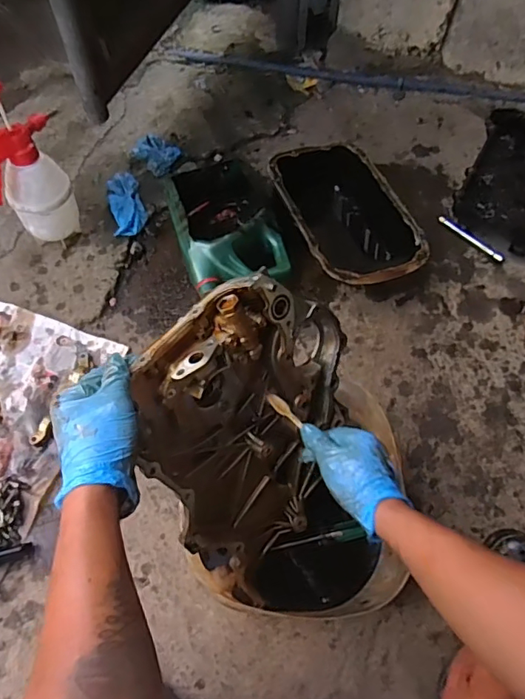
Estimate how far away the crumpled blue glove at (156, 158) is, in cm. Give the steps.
Endpoints: (139, 140), (173, 169)
Actual size: about 10.2 cm
Apparent size = sqrt((173 - 139)^2 + (169 - 140)^2) = 45 px
Focal length: about 520 px
Distance from the camera = focal length * actual size / apparent size = 520 * 10.2 / 45 = 117.9 cm
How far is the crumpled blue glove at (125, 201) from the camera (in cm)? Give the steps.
Endpoints: (119, 172), (134, 237)
Actual size: about 14.2 cm
Apparent size = sqrt((134 - 119)^2 + (237 - 172)^2) = 67 px
Distance from the camera = focal length * actual size / apparent size = 520 * 14.2 / 67 = 110.2 cm
